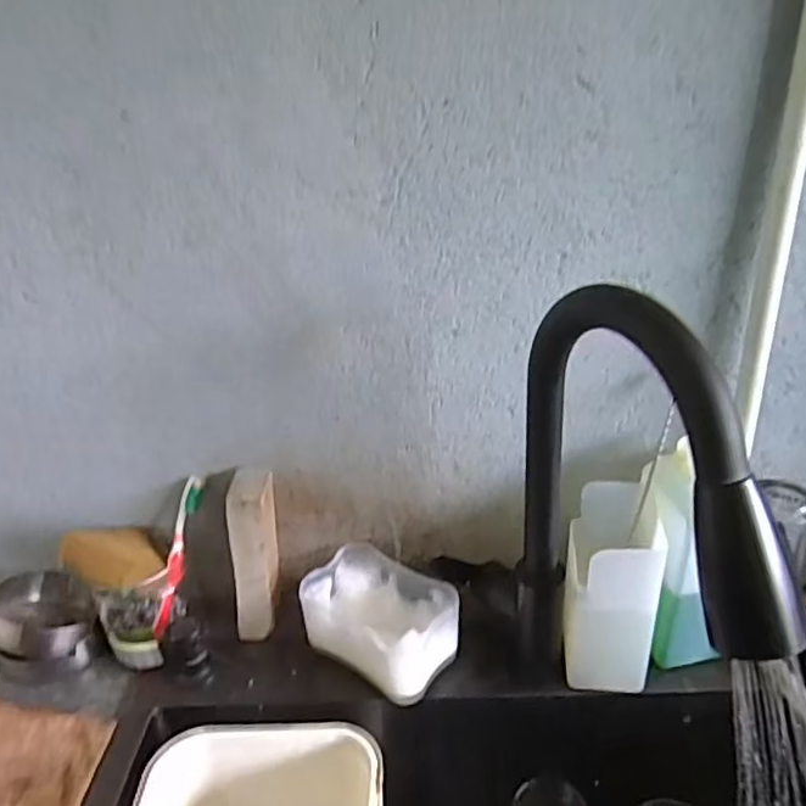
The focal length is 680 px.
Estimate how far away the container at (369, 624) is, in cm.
65.3
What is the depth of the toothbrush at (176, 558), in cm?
65.5
